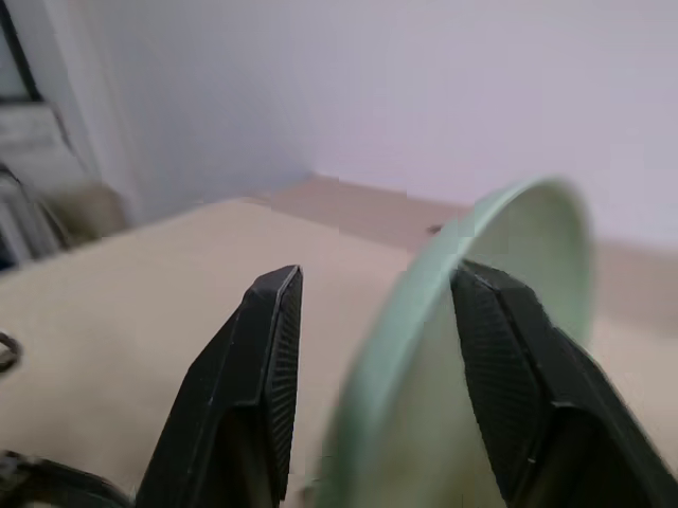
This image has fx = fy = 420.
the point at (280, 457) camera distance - 0.067 m
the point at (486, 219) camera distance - 0.103 m
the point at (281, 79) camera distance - 0.844 m
